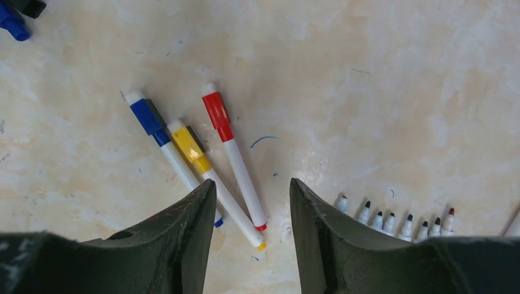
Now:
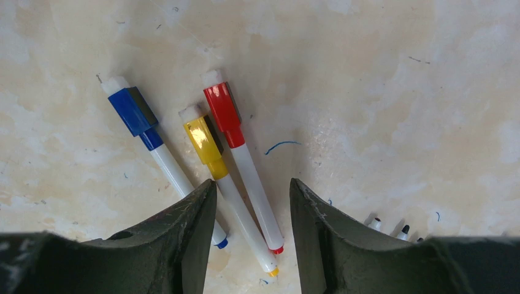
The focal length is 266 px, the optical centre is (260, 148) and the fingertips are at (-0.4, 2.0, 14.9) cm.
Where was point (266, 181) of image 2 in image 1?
[251, 169]
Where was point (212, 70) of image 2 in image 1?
[208, 83]
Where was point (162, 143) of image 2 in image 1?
[169, 141]
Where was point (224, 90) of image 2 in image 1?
[217, 97]
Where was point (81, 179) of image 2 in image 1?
[103, 175]
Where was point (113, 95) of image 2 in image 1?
[133, 104]
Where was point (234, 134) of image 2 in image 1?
[225, 131]
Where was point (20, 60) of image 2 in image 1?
[63, 83]
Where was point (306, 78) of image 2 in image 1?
[278, 88]
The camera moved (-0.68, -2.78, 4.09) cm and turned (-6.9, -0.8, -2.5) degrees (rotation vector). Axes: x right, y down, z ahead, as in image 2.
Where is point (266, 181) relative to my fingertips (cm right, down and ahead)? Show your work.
In image 1: (251, 169)
Lens distortion: small
Corrected for the turn = (251, 169) rotated by (6.9, 0.8, 2.5) degrees = (255, 137)
Shift in y = 137 - 181 = -44 px
Pixels from centre = 137 - 148 = -11 px
Depth = (focal length * move down - pixels from centre * move ahead) / shift = (266 * (-2.78) - (-11) * 4.09) / (-44) = (-739.48 - (-44.99)) / (-44) = -694.49 / (-44) = 15.8 cm
Right of the camera = (x - centre x) * depth / focal length = (266 - 260) * 15.8 / 266 = 0.4 cm
Down from the camera = (y - centre y) * depth / focal length = (181 - 148) * 15.8 / 266 = 2.0 cm
From the fingertips = (right, down, depth) - fingertips = (0.4, 2.0, 15.8) - (-0.4, 2.0, 14.9) = (0.8, 0.0, 0.9) cm
Between the fingers? maybe
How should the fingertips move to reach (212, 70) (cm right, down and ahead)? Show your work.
In image 1: (208, 83)
Lens distortion: small
Corrected for the turn = (208, 83) rotated by (6.9, 0.8, 2.5) degrees = (214, 46)
Shift in y = 46 - 70 = -24 px
Pixels from centre = 46 - 148 = -102 px
Depth = (focal length * move down - pixels from centre * move ahead) / shift = (266 * (-2.78) - (-102) * 4.09) / (-24) = (-739.48 - (-417.18)) / (-24) = -322.3 / (-24) = 13.4 cm
Right of the camera = (x - centre x) * depth / focal length = (212 - 260) * 13.4 / 266 = -2.4 cm
Down from the camera = (y - centre y) * depth / focal length = (70 - 148) * 13.4 / 266 = -3.9 cm
From the fingertips = (right, down, depth) - fingertips = (-2.4, -3.9, 13.4) - (-0.4, 2.0, 14.9) = (-2.0, -5.9, -1.5) cm
Between the fingers? no
